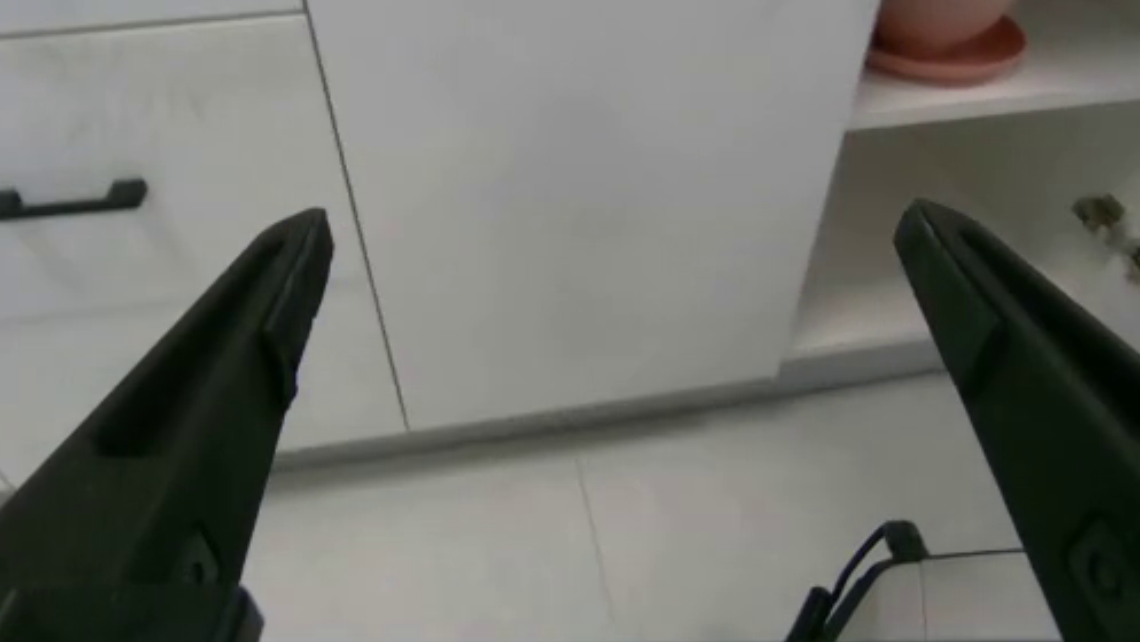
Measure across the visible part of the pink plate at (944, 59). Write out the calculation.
Actual span ≈ 13.3 cm
Edge pixels: (886, 72), (1027, 42)
Span in the image = √((1027 − 886)² + (72 − 42)²) = 144 px
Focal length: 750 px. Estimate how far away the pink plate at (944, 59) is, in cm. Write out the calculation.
Depth = focal length × actual span / span in the image = 750 × 13.3 / 144 = 69.3 cm
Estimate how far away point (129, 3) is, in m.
0.444
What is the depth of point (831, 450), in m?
0.849
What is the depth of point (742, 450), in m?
0.847
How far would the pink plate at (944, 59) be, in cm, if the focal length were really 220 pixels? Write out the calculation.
Depth = focal length × actual span / span in the image = 220 × 13.3 / 144 = 20.3 cm
